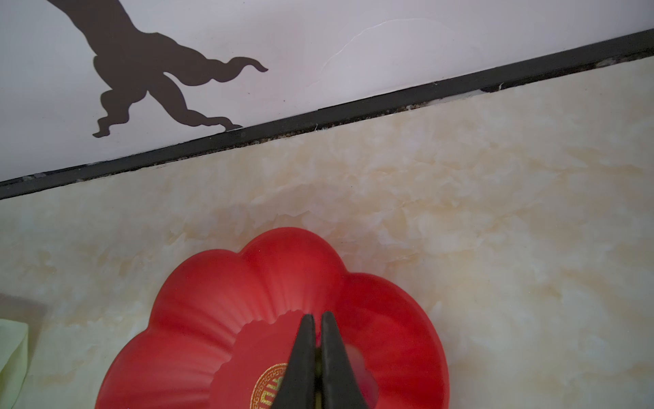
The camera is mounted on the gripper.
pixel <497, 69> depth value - 25.4 cm
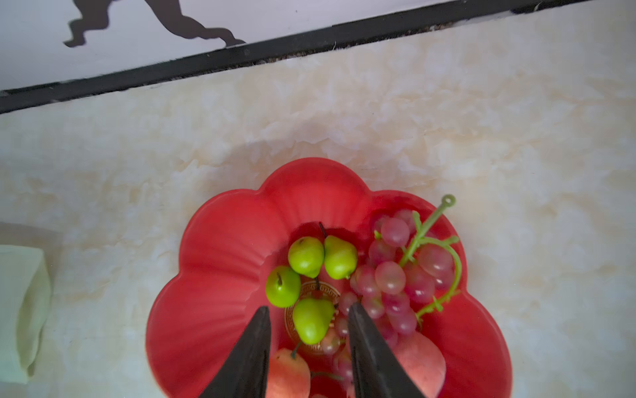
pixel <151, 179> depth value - 24.5 cm
